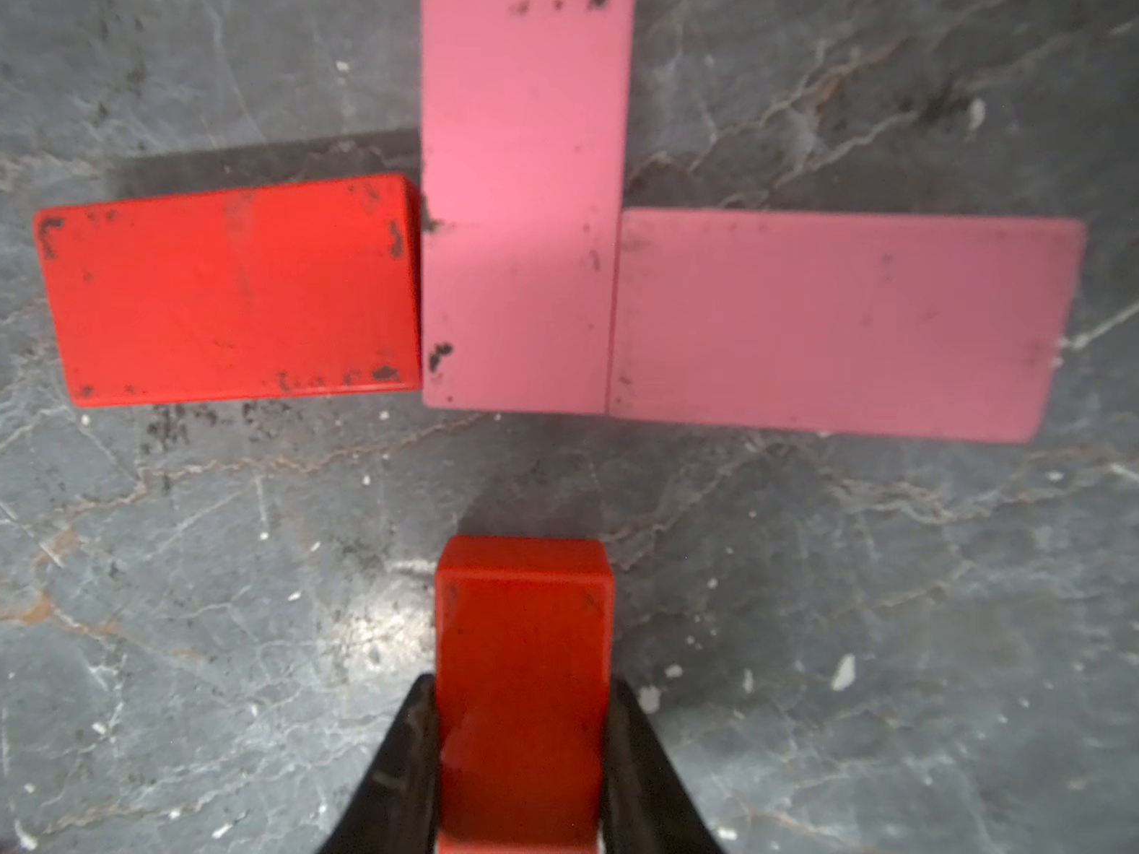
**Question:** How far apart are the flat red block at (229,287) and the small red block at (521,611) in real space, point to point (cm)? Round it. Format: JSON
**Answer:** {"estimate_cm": 7}

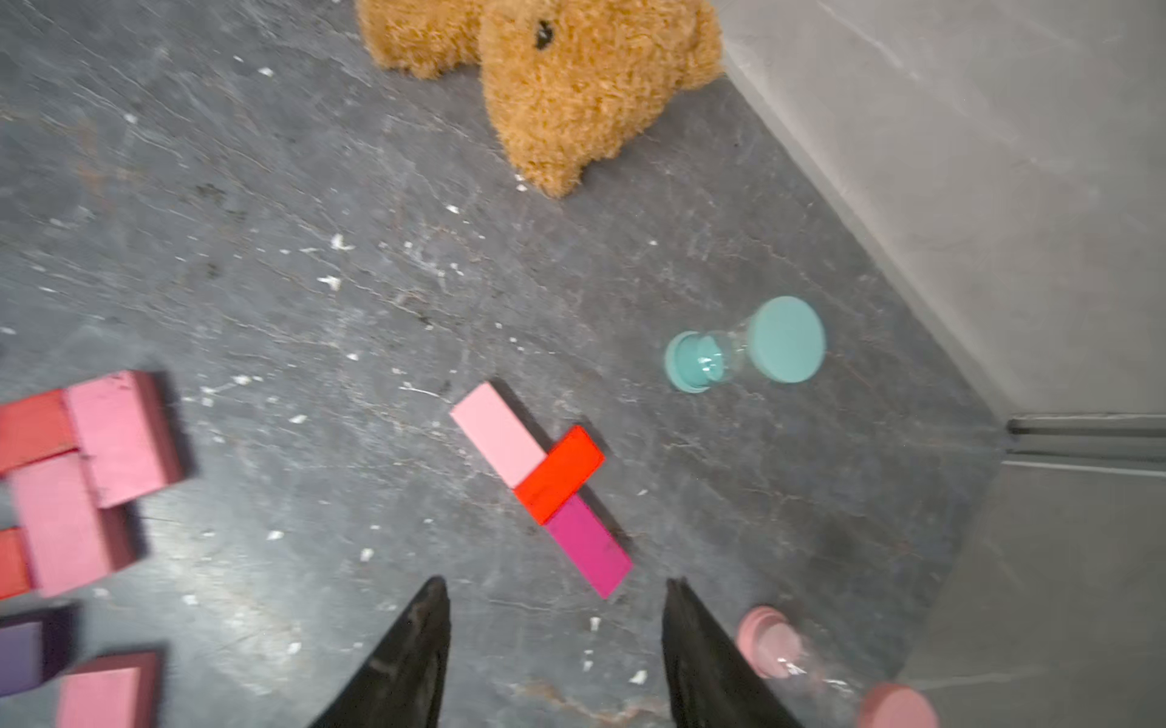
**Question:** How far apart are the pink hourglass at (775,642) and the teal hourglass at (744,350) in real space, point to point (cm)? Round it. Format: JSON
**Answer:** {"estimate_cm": 20}

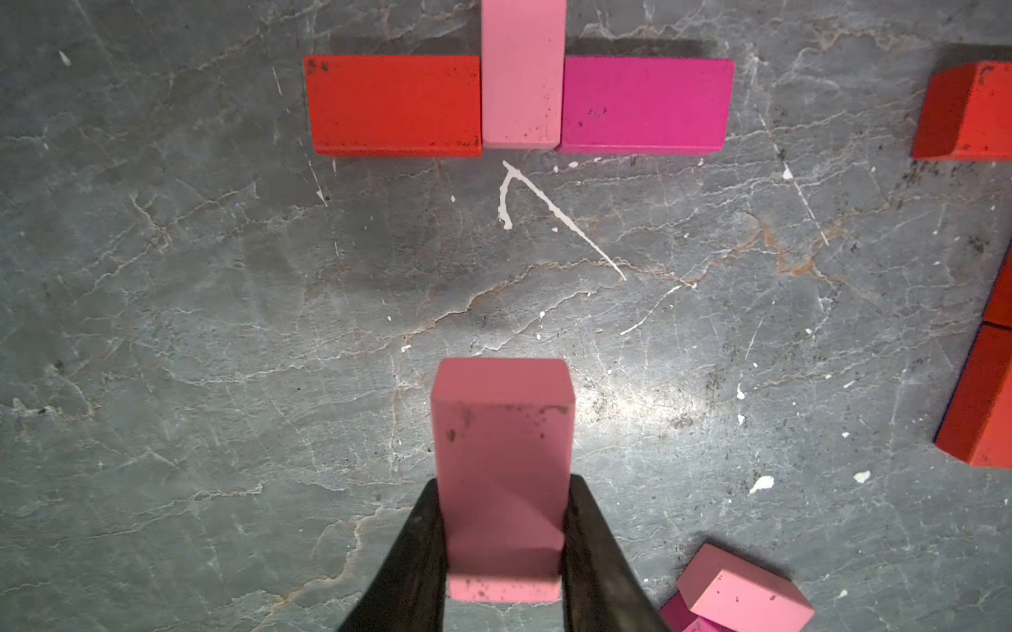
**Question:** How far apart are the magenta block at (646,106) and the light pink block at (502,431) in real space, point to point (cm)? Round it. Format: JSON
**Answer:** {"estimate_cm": 12}

